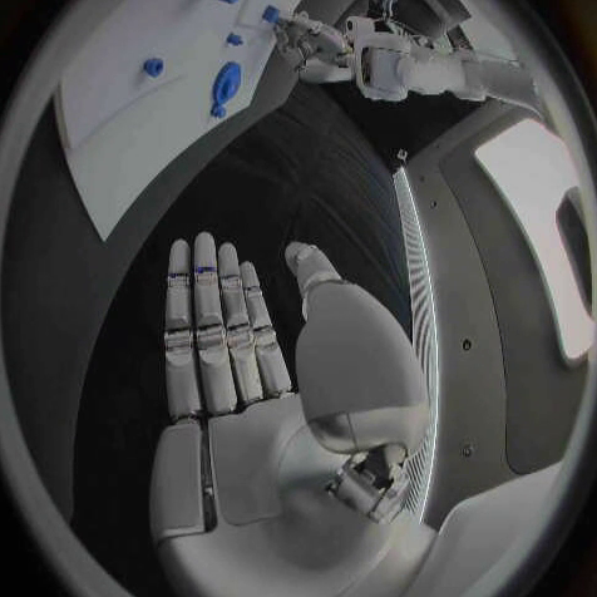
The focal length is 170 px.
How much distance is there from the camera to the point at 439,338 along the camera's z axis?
108.6 centimetres

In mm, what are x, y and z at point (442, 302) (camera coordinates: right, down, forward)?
(1250, 31, 1157)

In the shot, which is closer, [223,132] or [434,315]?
[223,132]

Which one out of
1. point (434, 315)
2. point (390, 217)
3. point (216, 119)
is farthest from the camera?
point (390, 217)

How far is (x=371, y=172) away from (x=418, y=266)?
101.9 centimetres

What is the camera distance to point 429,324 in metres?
1.17

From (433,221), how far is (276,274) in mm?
1870

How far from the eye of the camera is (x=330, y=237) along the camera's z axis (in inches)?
37.99

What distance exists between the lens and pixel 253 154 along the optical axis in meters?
0.79

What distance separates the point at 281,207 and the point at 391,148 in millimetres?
2672

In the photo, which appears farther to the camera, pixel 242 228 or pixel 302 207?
pixel 302 207

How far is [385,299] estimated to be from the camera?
3.795 ft

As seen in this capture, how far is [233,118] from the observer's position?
0.28m

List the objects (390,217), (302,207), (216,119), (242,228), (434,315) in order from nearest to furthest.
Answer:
(216,119) → (242,228) → (302,207) → (434,315) → (390,217)

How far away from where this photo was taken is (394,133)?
1.93 meters

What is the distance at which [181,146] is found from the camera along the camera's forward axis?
17.7 cm

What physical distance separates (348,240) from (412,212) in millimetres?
1478

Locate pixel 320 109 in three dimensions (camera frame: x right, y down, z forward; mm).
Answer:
(262, -1722, 1451)

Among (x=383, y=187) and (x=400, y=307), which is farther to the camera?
(x=383, y=187)

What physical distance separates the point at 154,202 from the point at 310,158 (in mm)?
1148

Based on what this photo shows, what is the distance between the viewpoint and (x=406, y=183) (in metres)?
2.07

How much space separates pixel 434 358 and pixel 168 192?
63.68 inches

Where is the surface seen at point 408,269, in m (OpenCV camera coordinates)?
(1.116, -0.239, 1.494)
